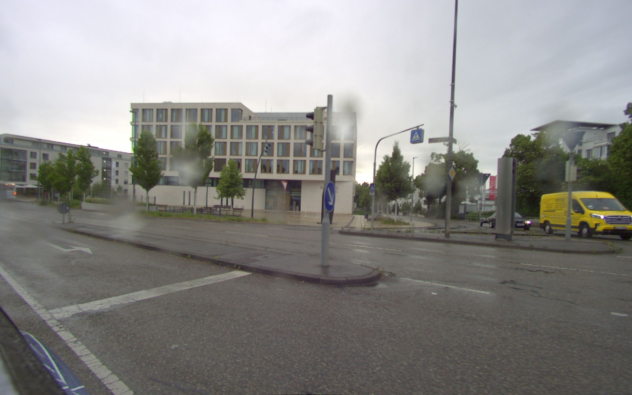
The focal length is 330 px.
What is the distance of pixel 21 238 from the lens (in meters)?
12.6

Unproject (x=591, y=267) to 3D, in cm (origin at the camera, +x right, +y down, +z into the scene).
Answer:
(592, 146, 694)

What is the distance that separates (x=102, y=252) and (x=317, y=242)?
6.31 m

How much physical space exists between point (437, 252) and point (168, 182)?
222ft

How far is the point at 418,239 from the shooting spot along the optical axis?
1223 centimetres

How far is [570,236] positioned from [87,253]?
52.7ft

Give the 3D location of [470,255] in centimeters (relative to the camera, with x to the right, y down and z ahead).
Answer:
(415, 150, 854)

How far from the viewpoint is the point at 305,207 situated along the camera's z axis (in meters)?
65.5

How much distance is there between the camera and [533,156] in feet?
136

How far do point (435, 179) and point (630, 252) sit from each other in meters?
58.3

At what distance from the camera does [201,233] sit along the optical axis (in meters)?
14.0

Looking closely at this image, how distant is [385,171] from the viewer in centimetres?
3055

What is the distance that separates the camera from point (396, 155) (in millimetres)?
30733

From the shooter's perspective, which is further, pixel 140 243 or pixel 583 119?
pixel 583 119

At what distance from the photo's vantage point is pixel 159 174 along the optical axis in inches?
1283

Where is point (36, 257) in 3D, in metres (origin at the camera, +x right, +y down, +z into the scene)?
(-6.96, 1.51, 8.32)

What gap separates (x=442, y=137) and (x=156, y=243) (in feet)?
36.6

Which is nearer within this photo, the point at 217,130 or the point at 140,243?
the point at 140,243

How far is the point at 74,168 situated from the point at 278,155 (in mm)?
34049

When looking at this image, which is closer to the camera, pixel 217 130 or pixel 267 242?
pixel 267 242

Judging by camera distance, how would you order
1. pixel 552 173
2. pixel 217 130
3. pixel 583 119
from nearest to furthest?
pixel 552 173
pixel 583 119
pixel 217 130

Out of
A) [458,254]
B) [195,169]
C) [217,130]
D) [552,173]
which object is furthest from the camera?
[217,130]

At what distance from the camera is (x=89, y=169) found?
39.6 meters
